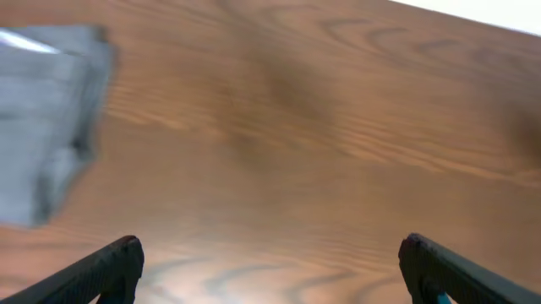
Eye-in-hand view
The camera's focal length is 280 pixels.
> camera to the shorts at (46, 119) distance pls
37.1 centimeters.
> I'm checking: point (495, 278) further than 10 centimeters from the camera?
No.
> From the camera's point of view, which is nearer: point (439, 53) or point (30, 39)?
Point (30, 39).
